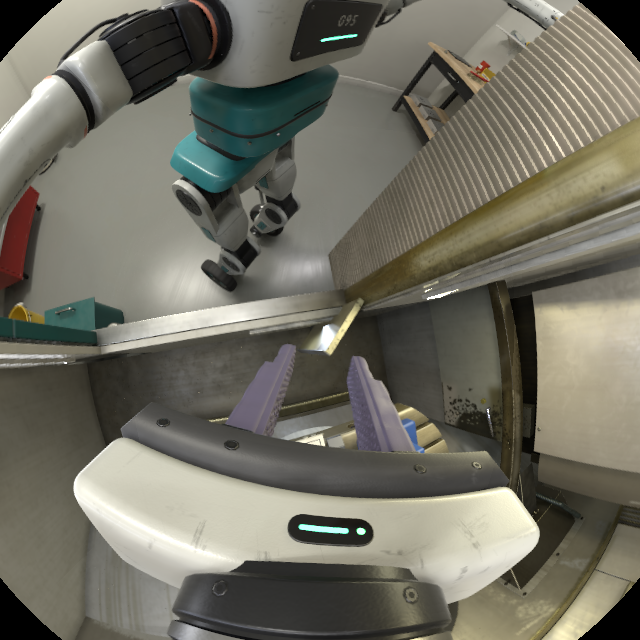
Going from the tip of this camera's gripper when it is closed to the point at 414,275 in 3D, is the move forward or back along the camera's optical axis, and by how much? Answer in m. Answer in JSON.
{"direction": "forward", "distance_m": 0.175}

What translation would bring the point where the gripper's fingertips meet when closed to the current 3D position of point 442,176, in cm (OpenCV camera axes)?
(16.8, -23.5, 6.9)

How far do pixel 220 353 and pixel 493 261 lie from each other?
968 millimetres

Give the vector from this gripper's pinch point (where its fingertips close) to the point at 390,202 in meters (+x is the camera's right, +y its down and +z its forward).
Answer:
(0.127, -0.251, 0.200)

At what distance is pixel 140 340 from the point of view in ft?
1.689

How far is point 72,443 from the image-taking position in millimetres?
521

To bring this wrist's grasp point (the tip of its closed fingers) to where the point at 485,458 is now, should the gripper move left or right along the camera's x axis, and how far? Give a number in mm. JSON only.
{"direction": "right", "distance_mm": 60}

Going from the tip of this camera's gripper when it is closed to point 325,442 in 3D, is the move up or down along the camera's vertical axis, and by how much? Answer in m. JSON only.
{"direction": "down", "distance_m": 0.203}

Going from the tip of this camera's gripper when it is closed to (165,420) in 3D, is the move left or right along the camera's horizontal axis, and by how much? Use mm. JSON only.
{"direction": "left", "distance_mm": 51}

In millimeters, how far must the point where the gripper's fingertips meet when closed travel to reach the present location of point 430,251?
247

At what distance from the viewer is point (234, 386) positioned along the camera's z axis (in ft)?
3.137

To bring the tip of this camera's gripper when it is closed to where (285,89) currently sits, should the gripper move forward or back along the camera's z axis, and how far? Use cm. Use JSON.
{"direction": "forward", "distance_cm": 6.6}

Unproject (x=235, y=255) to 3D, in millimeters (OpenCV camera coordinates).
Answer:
(-292, -223, 804)

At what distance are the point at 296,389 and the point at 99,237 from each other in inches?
59.46

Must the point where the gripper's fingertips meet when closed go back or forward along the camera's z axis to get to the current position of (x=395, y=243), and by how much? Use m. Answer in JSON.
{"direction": "forward", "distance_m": 0.217}

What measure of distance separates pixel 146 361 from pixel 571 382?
1.389 meters

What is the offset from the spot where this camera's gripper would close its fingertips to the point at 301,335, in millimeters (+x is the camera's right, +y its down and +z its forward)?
(-81, 29, 849)

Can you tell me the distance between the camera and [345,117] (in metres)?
1.620

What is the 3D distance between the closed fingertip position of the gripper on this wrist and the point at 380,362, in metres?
0.990

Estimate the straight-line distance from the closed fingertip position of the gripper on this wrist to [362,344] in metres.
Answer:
0.942
